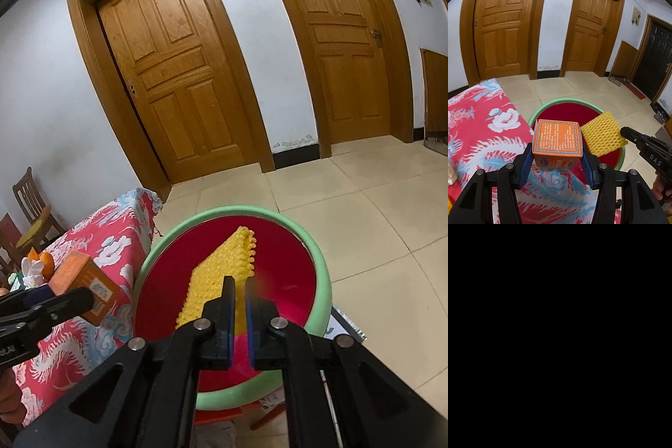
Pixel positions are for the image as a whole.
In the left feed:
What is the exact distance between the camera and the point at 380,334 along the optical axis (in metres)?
0.464

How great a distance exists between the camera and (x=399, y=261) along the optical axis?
0.612 m

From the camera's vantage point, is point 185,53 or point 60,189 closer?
point 185,53

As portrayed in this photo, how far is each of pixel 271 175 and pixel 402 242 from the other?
960 mm

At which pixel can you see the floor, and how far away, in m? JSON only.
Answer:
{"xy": [397, 224], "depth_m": 0.738}

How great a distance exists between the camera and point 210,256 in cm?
18.4

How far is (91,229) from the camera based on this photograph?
0.389 m

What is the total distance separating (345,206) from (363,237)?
0.232 m

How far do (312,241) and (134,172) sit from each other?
5.077 feet

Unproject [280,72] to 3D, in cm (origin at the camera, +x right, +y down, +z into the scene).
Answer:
(32.8, -94.3, 102.9)

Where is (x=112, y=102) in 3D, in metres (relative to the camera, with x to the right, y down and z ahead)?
(-0.799, -0.850, 1.159)

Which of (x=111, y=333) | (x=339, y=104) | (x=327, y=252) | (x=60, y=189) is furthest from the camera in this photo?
(x=60, y=189)

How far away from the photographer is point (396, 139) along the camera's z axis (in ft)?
4.207

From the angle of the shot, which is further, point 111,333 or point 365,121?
point 365,121

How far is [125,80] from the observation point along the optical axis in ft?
4.124

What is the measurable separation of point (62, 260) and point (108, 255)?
0.594ft

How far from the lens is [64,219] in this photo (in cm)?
172.5

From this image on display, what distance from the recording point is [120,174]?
4.886ft
